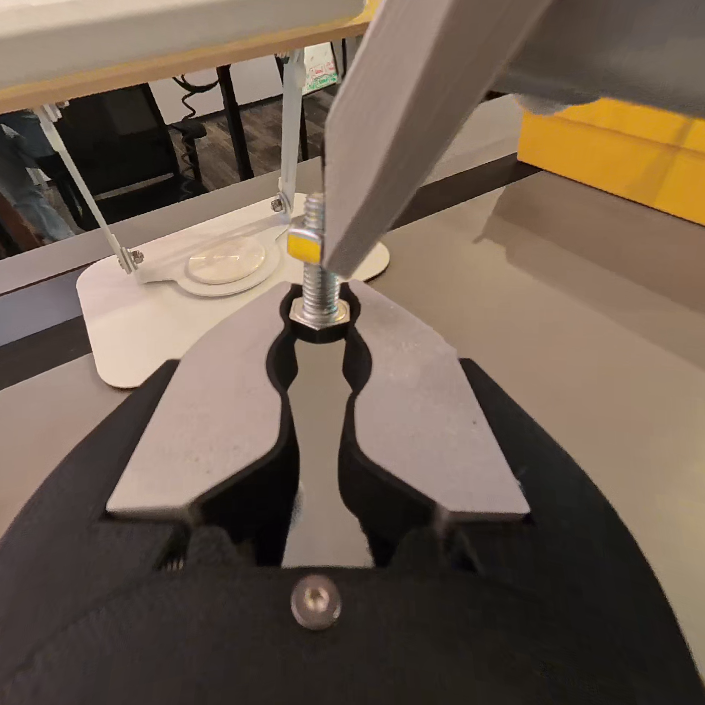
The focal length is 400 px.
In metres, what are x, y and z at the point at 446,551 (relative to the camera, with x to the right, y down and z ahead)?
(0.014, 0.030, 0.066)

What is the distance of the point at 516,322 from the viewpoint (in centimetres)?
26.8

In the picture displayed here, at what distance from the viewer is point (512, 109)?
0.525 m

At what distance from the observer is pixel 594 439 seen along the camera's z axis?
0.700 feet

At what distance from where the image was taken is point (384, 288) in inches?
11.68

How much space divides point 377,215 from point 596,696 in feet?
0.208

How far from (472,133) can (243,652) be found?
0.550 meters

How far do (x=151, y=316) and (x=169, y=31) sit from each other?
0.583 feet

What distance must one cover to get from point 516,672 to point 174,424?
62 mm

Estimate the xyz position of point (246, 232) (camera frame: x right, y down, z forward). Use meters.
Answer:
(-0.095, -0.109, 0.343)

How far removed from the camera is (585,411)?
0.224 m

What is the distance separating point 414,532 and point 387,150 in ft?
0.181

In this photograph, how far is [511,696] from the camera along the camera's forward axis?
1.83 inches

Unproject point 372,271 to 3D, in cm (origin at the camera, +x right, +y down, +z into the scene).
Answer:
(1.4, -6.4, 30.4)

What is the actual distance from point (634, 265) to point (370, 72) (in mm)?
317

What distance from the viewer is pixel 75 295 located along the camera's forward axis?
307 millimetres

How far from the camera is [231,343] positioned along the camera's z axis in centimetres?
9.6

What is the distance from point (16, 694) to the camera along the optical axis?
1.66 inches
